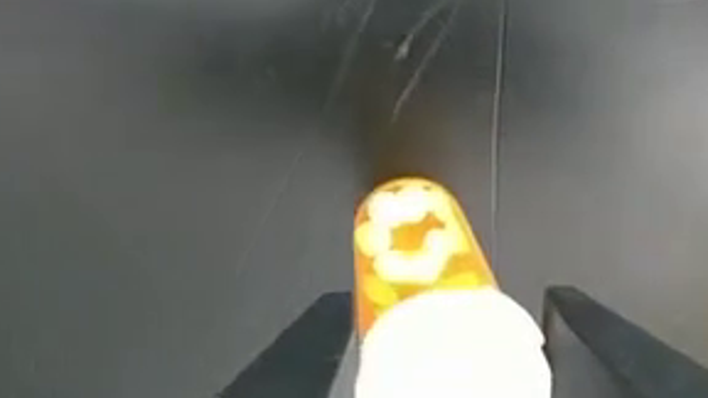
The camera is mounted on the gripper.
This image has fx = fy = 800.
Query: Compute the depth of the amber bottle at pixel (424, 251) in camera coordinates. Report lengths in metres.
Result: 0.130
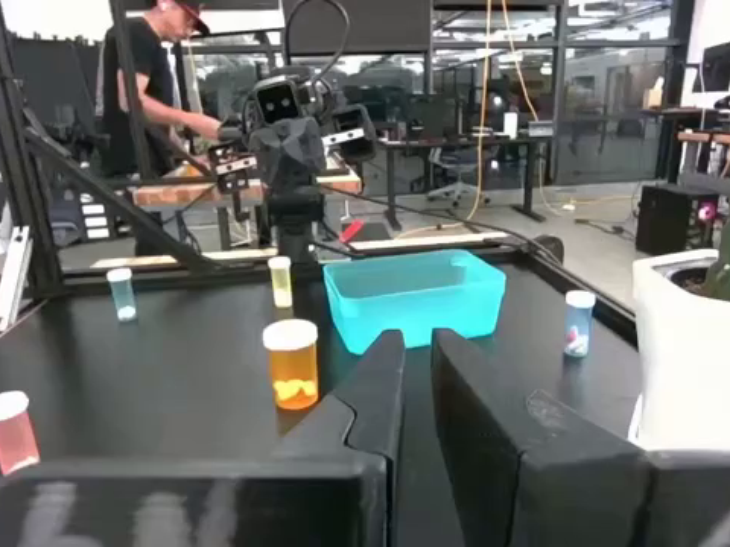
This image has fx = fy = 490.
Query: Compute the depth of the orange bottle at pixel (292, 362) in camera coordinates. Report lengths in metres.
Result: 0.408
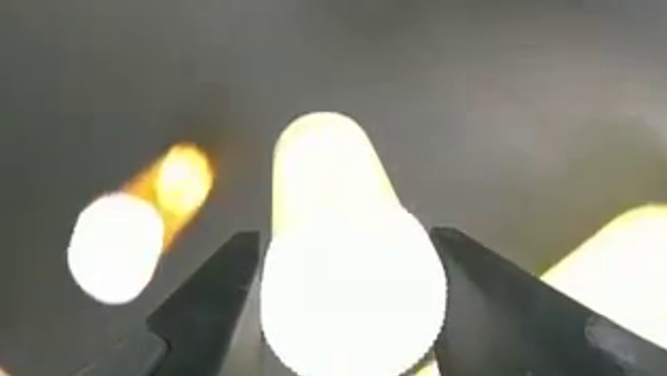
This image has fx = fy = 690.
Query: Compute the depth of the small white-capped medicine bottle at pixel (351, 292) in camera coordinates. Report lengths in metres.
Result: 0.091
